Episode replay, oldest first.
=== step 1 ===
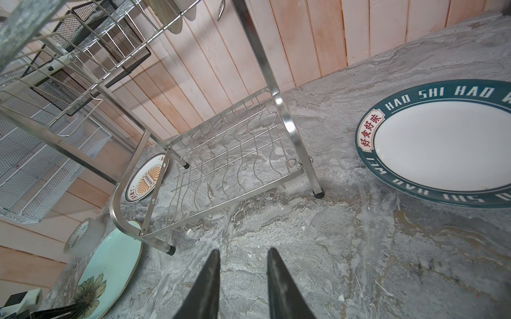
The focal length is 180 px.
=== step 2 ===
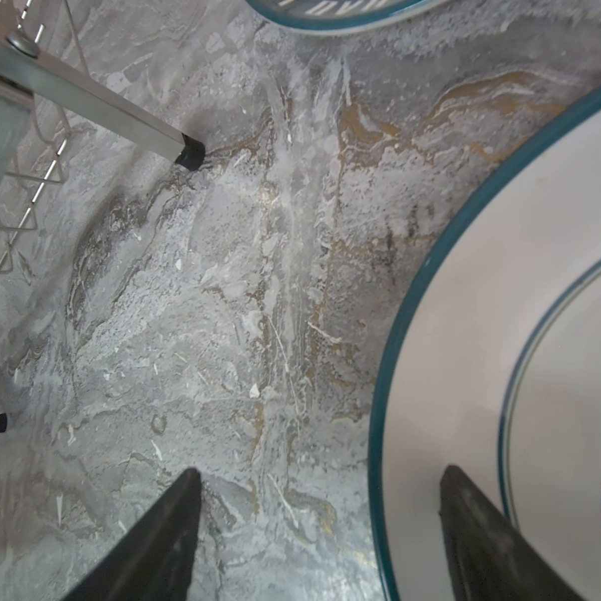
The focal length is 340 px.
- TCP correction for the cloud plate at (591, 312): Right by 6.9 cm / up by 4.6 cm
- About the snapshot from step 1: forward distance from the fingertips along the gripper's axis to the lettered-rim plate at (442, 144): 16.0 cm
